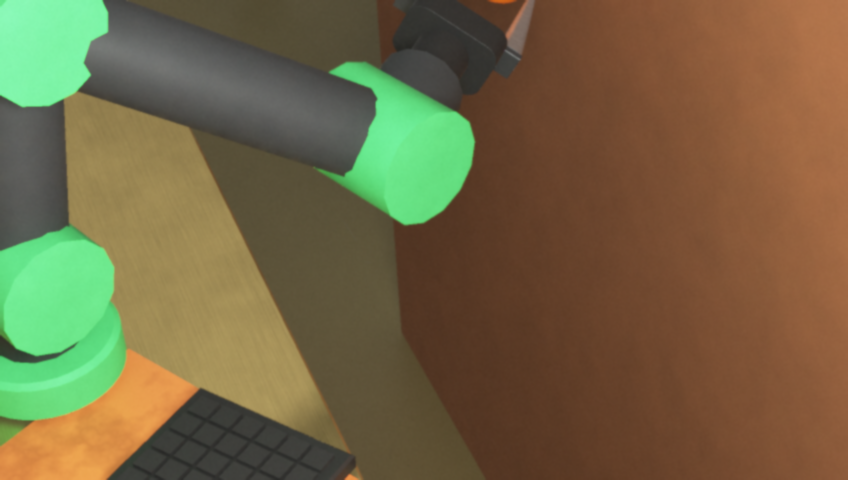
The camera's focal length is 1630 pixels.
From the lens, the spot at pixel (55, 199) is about 106.2 centimetres away.
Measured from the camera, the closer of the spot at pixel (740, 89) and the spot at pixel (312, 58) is the spot at pixel (740, 89).
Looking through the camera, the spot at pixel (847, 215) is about 106.8 centimetres away.
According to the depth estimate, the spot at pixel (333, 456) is 106.5 centimetres from the camera.
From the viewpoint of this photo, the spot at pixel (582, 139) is 148.0 centimetres away.
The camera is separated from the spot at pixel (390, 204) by 111.8 centimetres.
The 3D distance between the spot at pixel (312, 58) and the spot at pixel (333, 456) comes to 193.6 centimetres.
